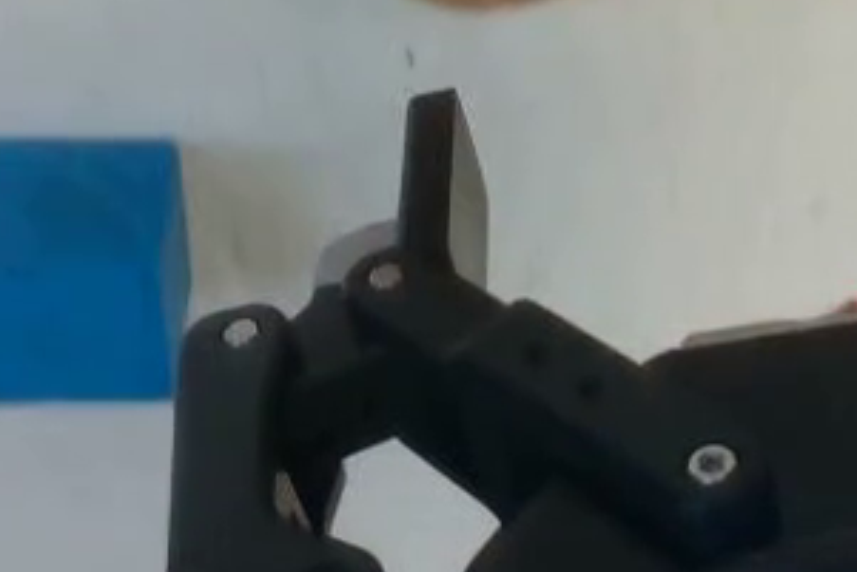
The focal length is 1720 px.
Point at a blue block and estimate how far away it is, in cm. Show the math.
Location: (72, 251)
Endpoints: (71, 140), (71, 399)
Size in pixels = 399 - 140 = 259 px
Physical size ≈ 6.6 cm
Depth = focal length · physical size / size in pixels = 1720 · 6.6 / 259 = 43.8 cm
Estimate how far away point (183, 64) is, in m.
0.432
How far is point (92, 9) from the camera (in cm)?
41.9
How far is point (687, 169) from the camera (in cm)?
46.4
